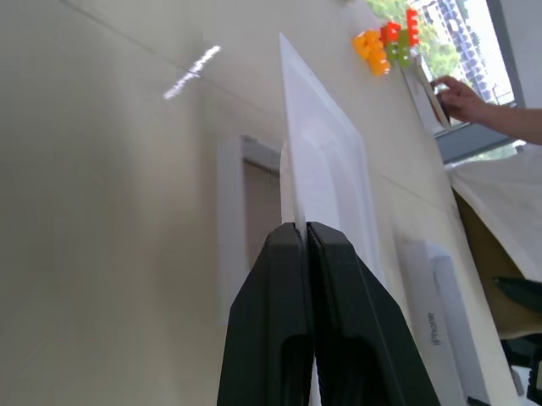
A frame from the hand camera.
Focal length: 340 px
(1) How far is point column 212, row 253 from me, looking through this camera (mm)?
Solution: 149mm
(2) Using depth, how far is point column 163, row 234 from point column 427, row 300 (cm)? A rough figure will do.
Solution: 29cm
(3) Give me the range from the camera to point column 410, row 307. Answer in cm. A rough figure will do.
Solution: 31cm
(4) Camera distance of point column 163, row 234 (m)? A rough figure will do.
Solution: 0.13m
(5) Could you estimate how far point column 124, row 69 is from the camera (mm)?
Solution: 143mm
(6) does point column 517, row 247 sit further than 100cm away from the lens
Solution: no
